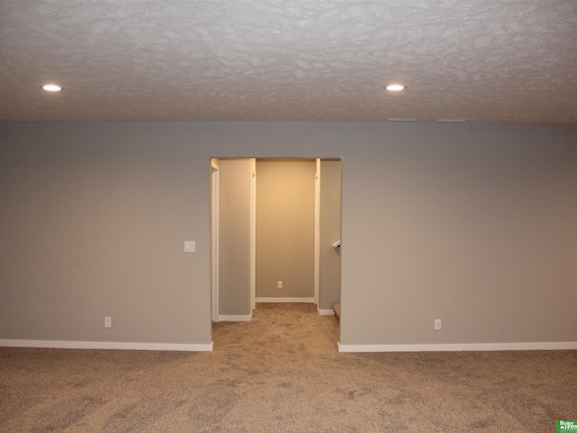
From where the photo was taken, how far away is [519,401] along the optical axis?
364 centimetres

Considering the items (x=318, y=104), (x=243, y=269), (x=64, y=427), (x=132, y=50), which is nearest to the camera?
(x=132, y=50)

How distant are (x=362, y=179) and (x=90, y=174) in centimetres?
289

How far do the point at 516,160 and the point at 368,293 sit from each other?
2.11 m

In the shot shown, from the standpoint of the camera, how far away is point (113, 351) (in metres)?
4.73

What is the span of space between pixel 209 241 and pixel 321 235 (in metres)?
2.18

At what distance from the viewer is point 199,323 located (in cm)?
480

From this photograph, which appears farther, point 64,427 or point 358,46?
point 64,427

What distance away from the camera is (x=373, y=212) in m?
4.80

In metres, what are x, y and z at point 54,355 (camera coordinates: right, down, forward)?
(-2.39, 1.42, 4.60)

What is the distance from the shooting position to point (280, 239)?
7.39 meters

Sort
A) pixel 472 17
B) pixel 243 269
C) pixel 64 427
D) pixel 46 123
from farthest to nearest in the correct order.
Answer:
pixel 243 269, pixel 46 123, pixel 64 427, pixel 472 17

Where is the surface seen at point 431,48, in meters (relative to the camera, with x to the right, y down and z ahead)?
(0.79, -0.93, 2.52)

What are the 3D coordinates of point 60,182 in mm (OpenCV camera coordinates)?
(-2443, -369, 4829)

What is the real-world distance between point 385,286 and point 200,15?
3.49 meters

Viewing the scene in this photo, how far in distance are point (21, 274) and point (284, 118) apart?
3.27 metres

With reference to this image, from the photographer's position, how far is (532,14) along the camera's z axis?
210 centimetres

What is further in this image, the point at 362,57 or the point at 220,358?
the point at 220,358

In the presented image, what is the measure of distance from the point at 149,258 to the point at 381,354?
2.63 meters

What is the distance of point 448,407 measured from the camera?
11.6 feet

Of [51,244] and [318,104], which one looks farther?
[51,244]

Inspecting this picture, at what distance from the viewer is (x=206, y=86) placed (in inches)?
131

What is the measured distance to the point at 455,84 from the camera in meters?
3.26
